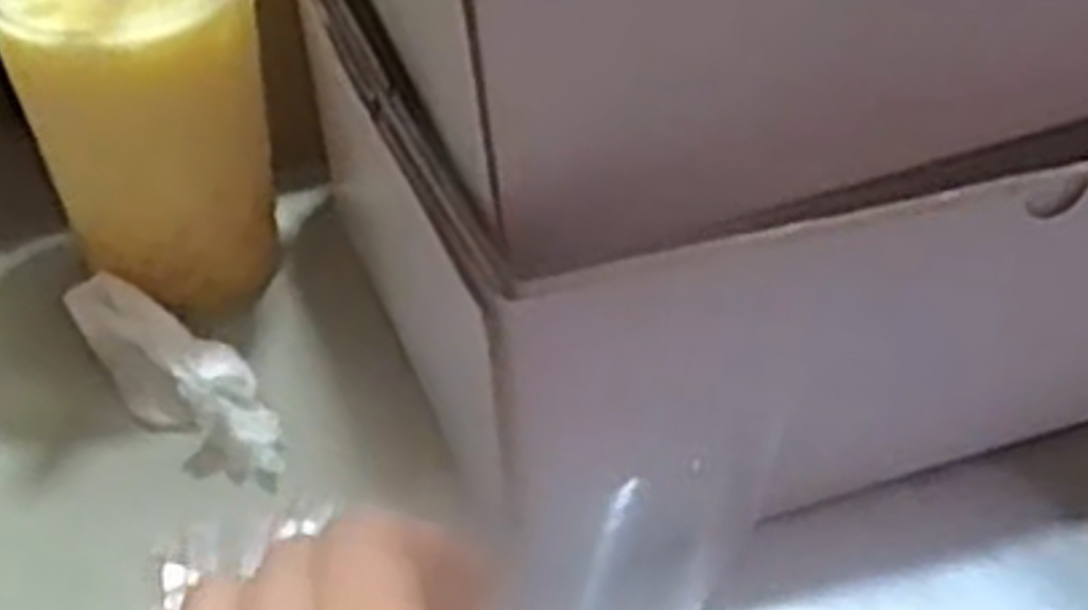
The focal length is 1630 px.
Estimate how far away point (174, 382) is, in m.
0.491
